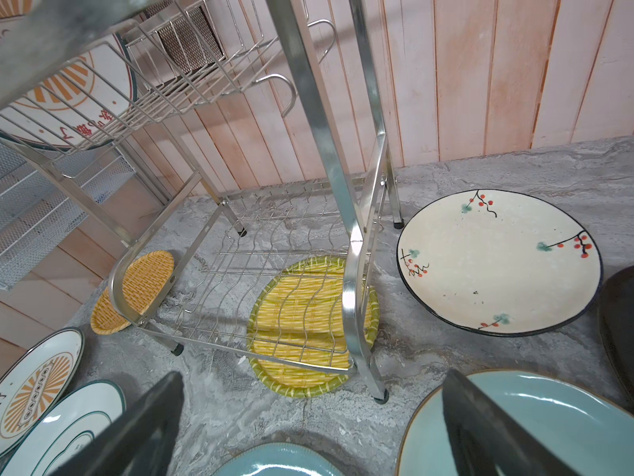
Camera distance of the surface at x=438, y=419?
Answer:
About 252 mm from the camera.
So how far away from us is the surface at x=574, y=34 in this picture?
Answer:
Depth: 348 mm.
Checking: how far is the surface at x=224, y=236 from the surface at x=438, y=419?
Answer:
Straight line: 468 mm.
Along the viewing direction, how far away is the surface at x=574, y=119?
Answer:
Around 408 mm.
990 mm: is the surface at x=224, y=236 farther than that from the camera?
Answer:
No.
